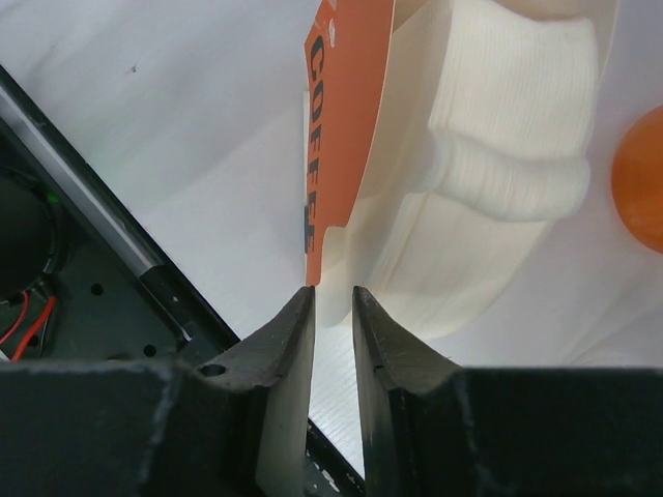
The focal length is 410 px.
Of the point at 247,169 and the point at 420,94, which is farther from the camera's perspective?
the point at 247,169

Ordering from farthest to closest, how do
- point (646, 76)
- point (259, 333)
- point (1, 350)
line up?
point (646, 76)
point (1, 350)
point (259, 333)

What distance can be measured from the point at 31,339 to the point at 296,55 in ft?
0.656

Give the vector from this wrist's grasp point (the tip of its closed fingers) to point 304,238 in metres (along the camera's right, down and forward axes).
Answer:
(-0.016, -0.023, 0.069)

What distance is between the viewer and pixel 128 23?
0.208m

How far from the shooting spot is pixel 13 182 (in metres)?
0.182

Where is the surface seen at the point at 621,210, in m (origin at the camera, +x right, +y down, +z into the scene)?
(0.162, -0.023, 0.228)

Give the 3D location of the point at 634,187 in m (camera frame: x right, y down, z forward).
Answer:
(0.163, -0.034, 0.218)

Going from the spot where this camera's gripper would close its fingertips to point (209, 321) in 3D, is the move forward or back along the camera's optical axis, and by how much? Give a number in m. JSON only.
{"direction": "forward", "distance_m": 0.068}

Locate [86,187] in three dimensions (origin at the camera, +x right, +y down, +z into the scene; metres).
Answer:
(-0.130, -0.033, 0.209)

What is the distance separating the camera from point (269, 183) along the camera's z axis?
21.6 centimetres

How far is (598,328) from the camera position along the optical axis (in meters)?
0.233

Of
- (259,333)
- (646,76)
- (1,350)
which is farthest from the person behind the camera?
(646,76)

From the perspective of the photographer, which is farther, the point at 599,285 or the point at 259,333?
the point at 599,285

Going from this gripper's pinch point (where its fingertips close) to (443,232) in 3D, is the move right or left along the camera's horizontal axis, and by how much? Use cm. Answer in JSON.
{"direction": "right", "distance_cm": 3.5}

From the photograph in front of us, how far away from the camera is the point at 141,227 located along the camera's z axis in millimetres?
214

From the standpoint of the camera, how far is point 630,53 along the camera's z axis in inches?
8.95

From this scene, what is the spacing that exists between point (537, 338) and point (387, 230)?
15.0 cm

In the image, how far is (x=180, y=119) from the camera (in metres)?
0.211

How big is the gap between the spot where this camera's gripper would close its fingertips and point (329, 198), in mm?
36

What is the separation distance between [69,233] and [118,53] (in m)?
0.096

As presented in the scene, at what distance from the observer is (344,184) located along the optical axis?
0.445 feet

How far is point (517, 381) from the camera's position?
0.107 ft

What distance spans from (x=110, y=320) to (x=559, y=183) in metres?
0.208

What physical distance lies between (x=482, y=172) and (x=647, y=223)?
16.5cm

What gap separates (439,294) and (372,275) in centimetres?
2.5
